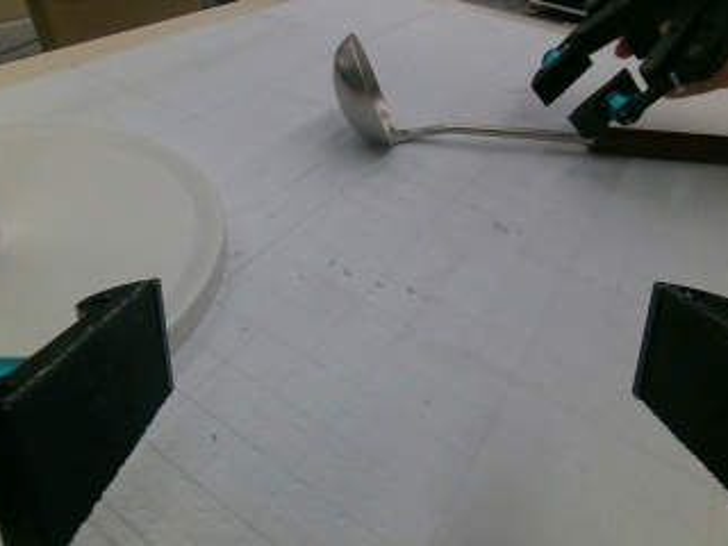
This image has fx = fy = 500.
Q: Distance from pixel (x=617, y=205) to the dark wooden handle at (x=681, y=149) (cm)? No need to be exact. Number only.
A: 9
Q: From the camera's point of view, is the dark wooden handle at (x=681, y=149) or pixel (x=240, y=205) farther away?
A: dark wooden handle at (x=681, y=149)
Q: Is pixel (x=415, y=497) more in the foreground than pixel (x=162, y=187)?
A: Yes
